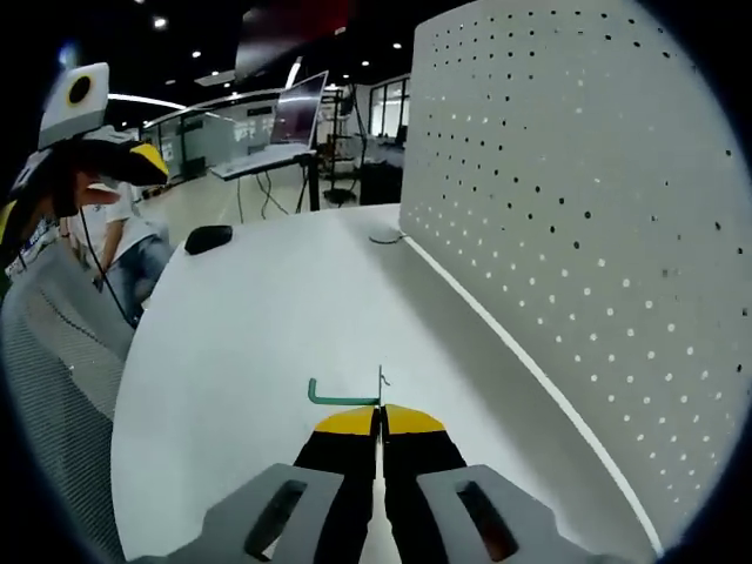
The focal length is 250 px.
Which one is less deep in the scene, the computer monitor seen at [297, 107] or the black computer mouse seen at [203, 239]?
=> black computer mouse
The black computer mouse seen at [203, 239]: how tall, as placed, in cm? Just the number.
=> 3.1
